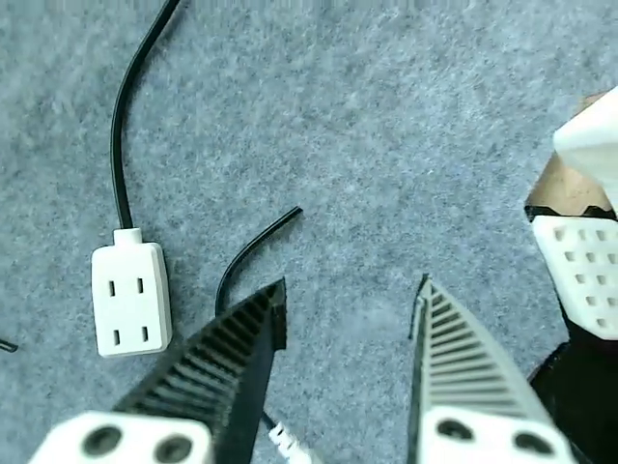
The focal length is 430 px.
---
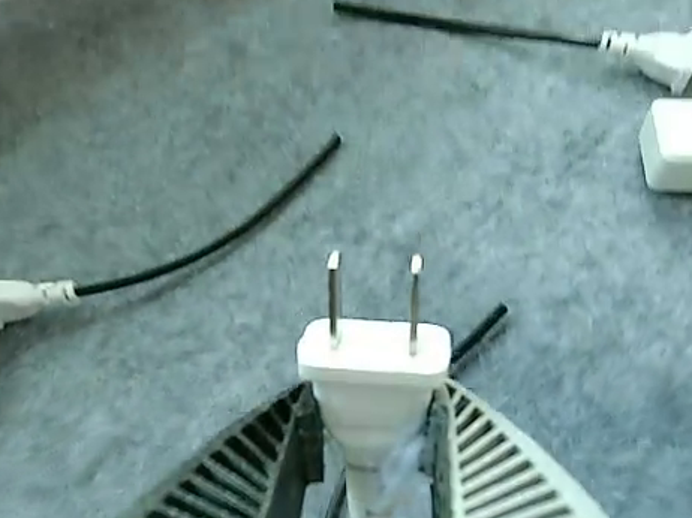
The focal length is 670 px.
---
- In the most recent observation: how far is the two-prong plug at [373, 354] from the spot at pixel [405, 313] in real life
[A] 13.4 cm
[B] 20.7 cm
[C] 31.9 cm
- A
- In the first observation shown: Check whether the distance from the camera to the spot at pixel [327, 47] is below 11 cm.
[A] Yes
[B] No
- B
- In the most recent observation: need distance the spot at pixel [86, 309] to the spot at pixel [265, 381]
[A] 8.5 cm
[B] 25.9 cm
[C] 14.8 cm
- A
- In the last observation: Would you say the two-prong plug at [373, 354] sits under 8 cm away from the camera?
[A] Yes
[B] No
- B
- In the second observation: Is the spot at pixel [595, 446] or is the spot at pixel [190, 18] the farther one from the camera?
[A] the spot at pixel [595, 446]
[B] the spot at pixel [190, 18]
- B
